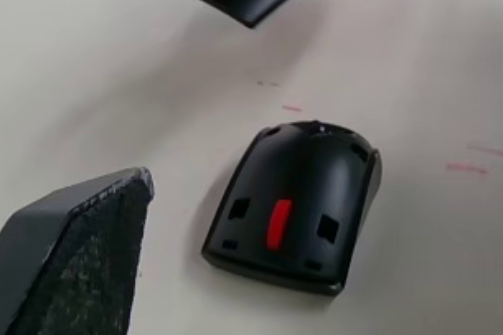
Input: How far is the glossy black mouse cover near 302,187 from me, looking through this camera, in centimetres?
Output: 26.0 centimetres
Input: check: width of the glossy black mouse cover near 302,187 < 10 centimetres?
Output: Yes
